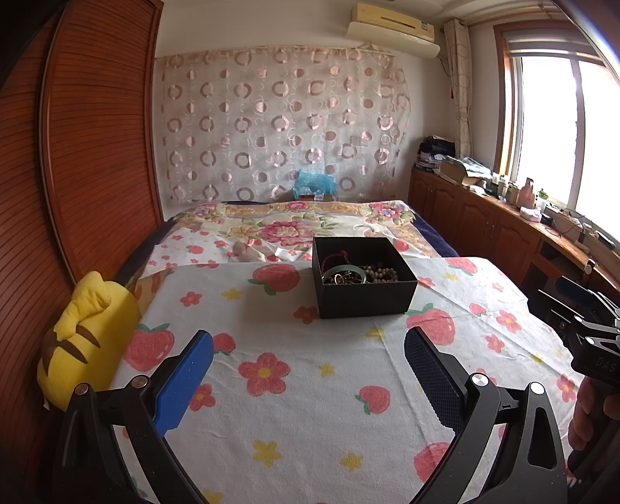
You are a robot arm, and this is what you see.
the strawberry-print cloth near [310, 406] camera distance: 20.1 cm
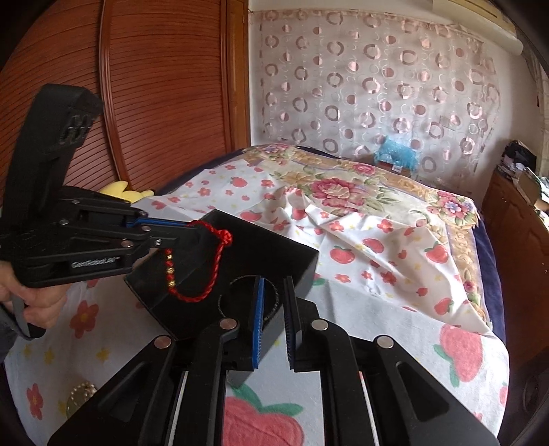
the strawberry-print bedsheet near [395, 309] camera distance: 18.5 cm
